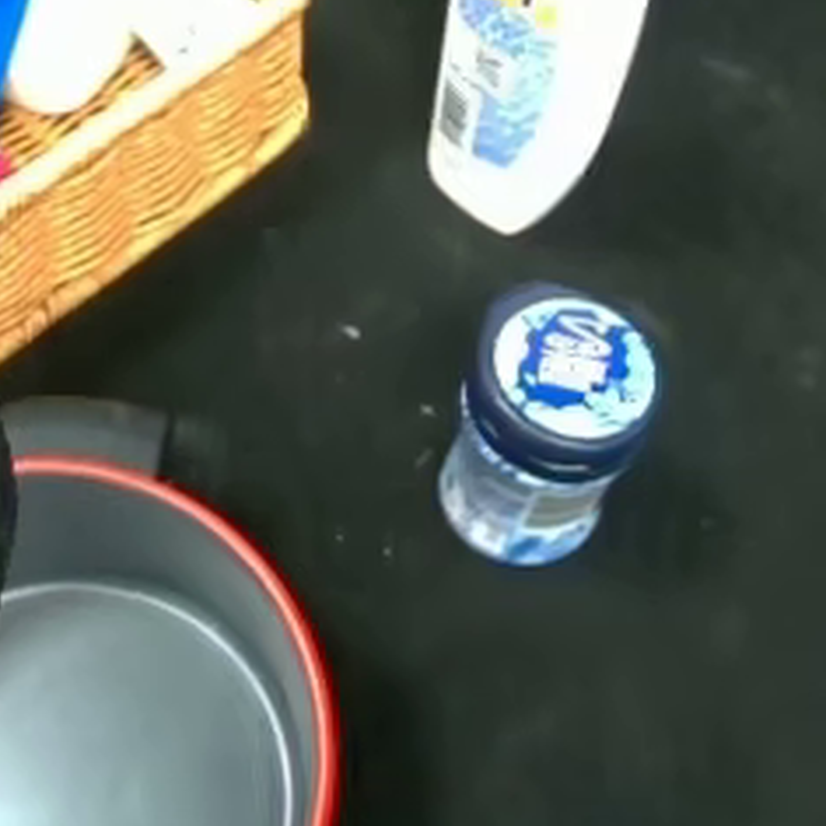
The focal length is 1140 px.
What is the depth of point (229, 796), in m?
0.306
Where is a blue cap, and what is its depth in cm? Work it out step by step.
Pixel: (558, 393)
Edges: (476, 351), (648, 420)
Span in pixels = sqrt((648 - 476)^2 + (420 - 351)^2) = 185 px
Real span ≈ 4.5 cm
Depth = focal length * real span / span in pixels = 1140 * 4.5 / 185 = 27.7 cm
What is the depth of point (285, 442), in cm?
35.3
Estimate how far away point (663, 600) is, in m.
0.337
